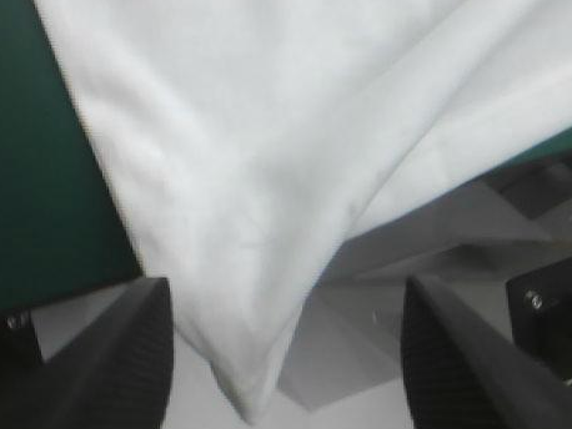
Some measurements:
Looking through the camera, the T-shirt located at (269, 139) is about 21 cm away.
The distance from the camera to pixel (256, 276) comes out to 20 cm.
Looking through the camera, pixel (355, 160) is about 21 cm away.
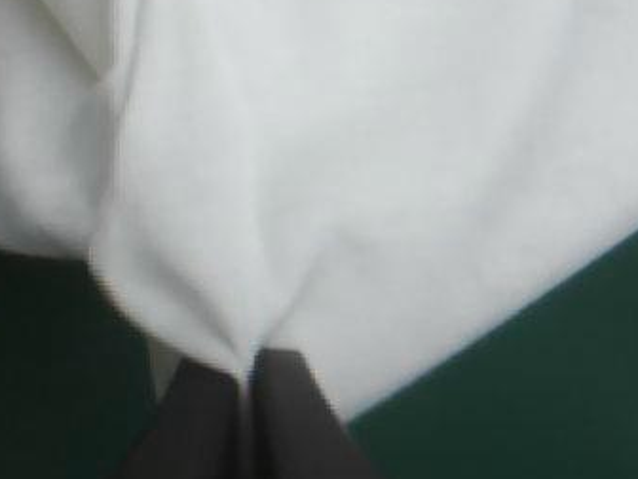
Looking through the camera, pixel (63, 303) is about 19 cm away.
The distance from the camera to pixel (0, 417) comes out to 19 cm.
Looking through the camera, pixel (175, 322) is about 12 cm away.
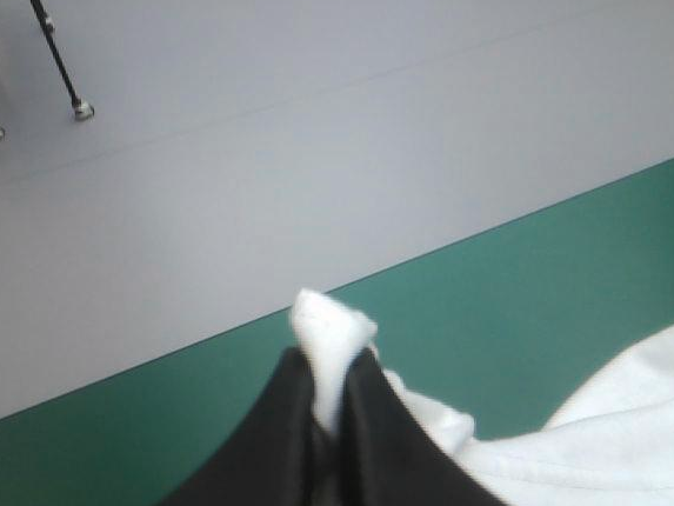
Looking through the camera, pixel (282, 380) is about 10 cm away.
The distance from the camera to pixel (275, 491) comes out to 7 cm.
Looking through the camera, pixel (360, 359) is about 11 cm away.
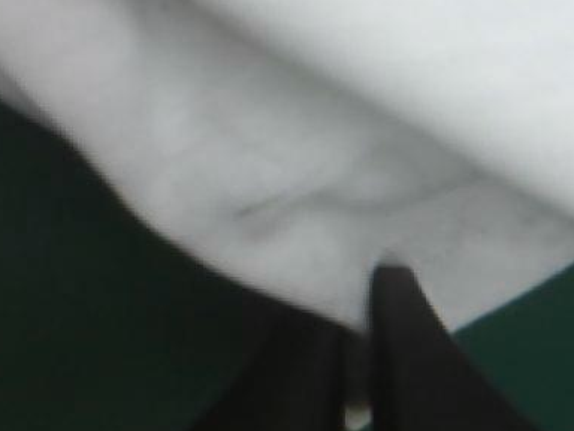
Looking through the camera, pixel (532, 30) is about 9 cm away.
The distance from the camera to the T-shirt located at (405, 26) comes out to 8 cm.
Looking through the camera, pixel (494, 258) is about 12 cm away.
